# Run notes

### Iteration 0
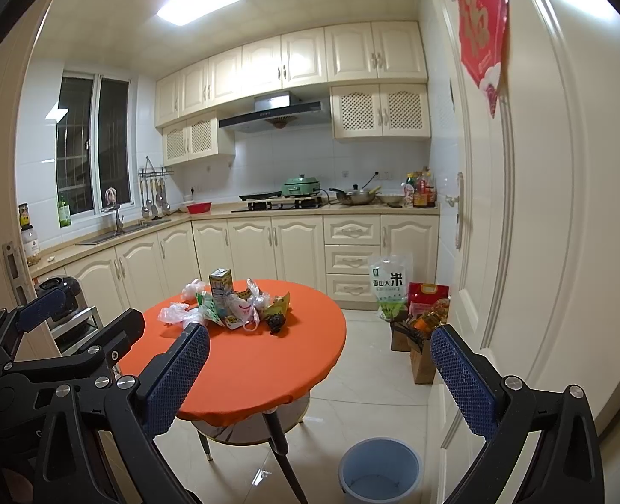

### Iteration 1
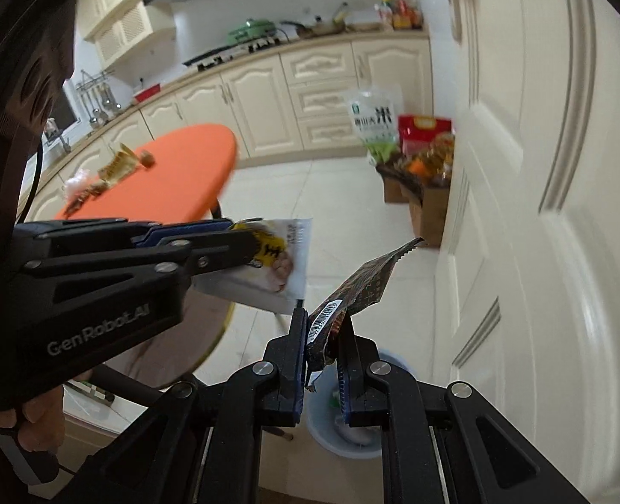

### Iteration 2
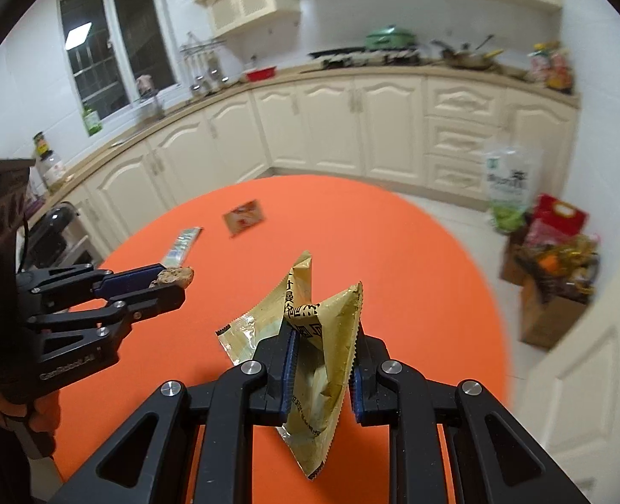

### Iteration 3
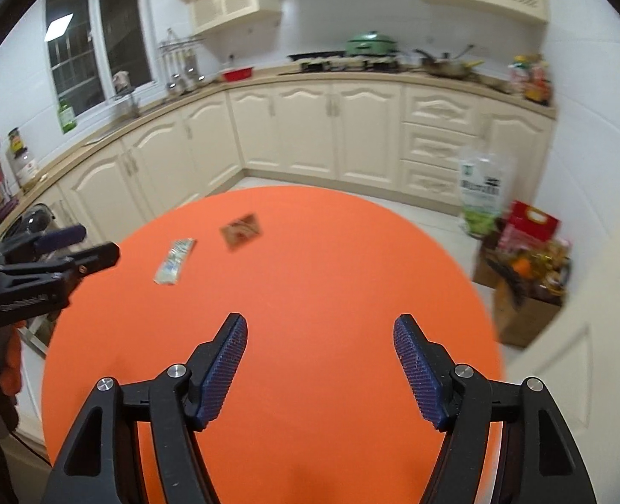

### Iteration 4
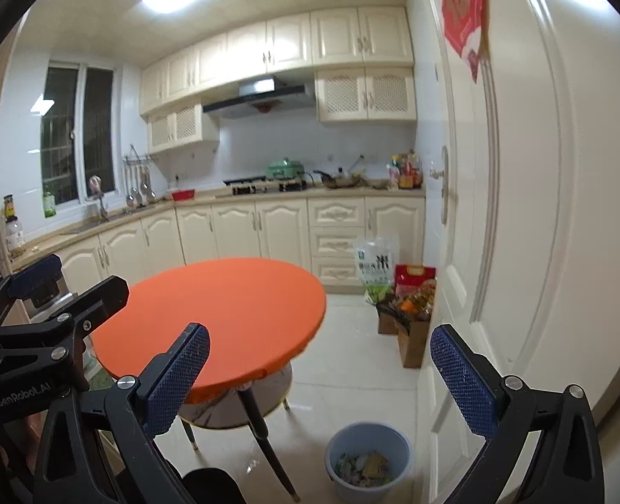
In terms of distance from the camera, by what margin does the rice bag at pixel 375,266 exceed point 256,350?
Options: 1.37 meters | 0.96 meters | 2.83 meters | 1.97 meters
1.37 meters

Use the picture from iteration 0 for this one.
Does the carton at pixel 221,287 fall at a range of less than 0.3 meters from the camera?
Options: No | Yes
No

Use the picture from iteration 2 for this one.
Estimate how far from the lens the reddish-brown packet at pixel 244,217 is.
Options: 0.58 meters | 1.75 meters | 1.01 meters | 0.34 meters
0.34 meters

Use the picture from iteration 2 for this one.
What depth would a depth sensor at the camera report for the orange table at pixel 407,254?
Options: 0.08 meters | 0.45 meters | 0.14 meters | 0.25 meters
0.25 meters

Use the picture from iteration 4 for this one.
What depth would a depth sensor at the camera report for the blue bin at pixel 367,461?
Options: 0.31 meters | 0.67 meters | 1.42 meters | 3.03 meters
0.67 meters

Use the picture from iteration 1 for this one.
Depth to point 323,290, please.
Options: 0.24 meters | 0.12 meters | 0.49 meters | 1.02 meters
1.02 meters

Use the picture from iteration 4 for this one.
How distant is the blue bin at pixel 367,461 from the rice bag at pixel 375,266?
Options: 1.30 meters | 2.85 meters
1.30 meters

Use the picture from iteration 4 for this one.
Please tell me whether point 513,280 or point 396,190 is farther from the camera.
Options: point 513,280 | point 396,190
point 396,190

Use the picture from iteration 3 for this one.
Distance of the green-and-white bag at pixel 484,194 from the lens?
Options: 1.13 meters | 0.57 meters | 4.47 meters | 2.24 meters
1.13 meters

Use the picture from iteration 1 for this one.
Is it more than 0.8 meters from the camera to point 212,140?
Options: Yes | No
No

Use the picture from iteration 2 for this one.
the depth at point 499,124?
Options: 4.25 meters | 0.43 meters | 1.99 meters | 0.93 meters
0.93 meters

